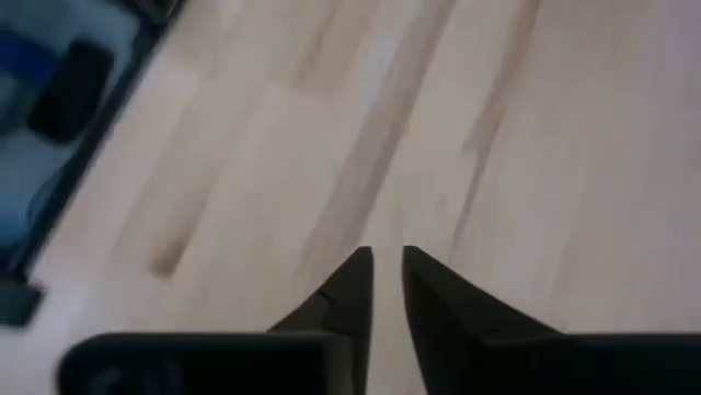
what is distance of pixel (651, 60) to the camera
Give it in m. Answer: 0.183 m.
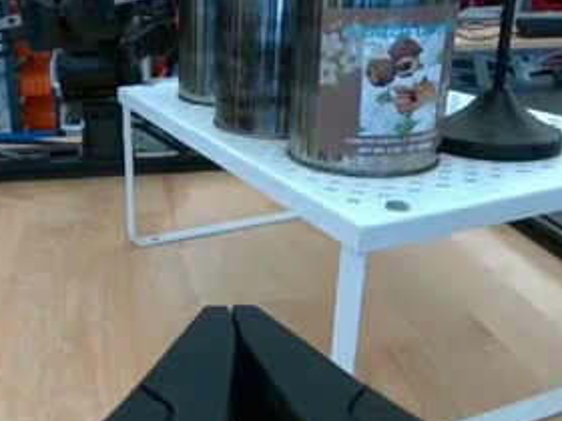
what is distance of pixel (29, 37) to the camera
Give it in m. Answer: 0.523 m.
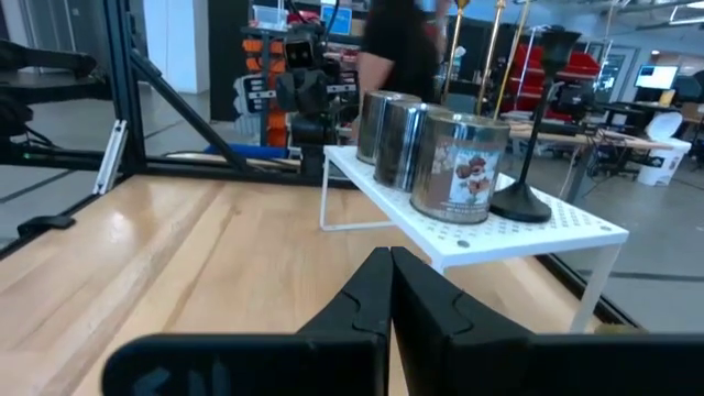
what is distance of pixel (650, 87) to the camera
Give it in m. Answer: 4.338 m.
